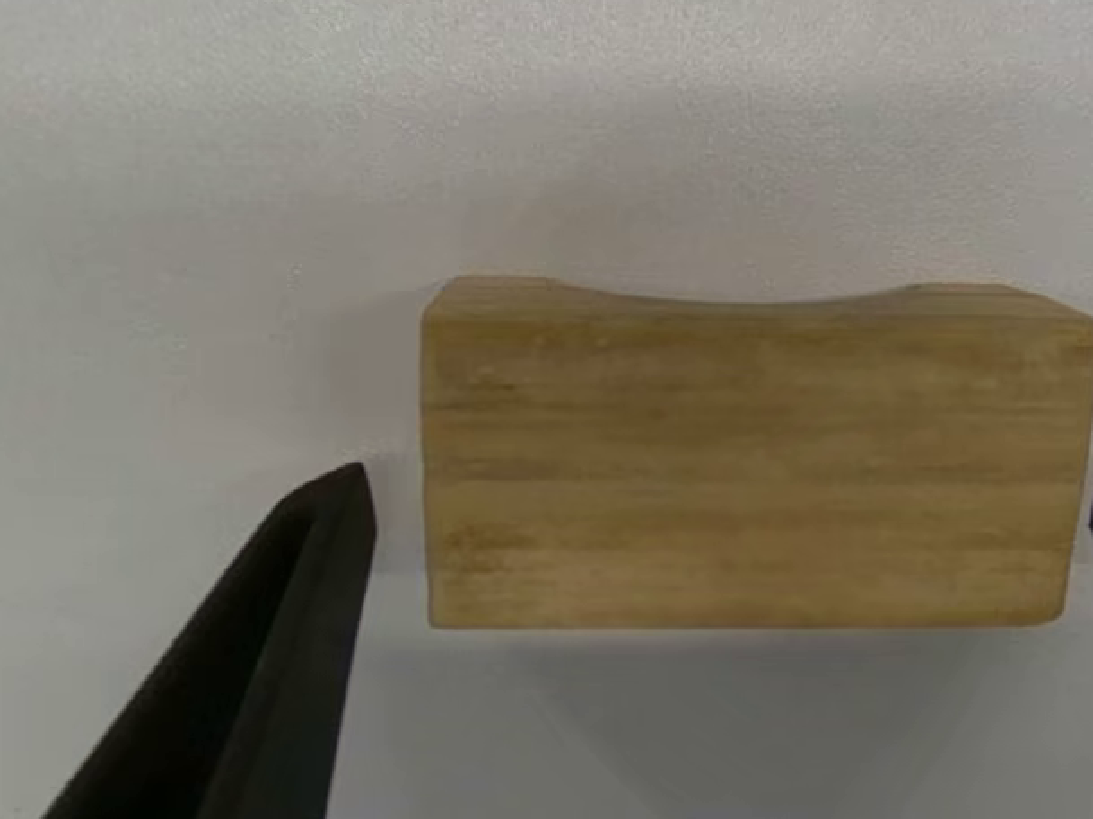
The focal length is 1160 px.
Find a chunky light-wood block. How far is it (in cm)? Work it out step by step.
Pixel: (713, 466)
Edge pixels: (424, 451), (1086, 451)
Span in the image = 1086 - 424 = 662 px
Actual span ~ 5.8 cm
Distance from the camera = focal length * actual span / span in the image = 1160 * 5.8 / 662 = 10.2 cm
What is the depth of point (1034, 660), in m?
0.137
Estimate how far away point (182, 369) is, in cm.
12.3
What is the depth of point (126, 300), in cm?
12.0
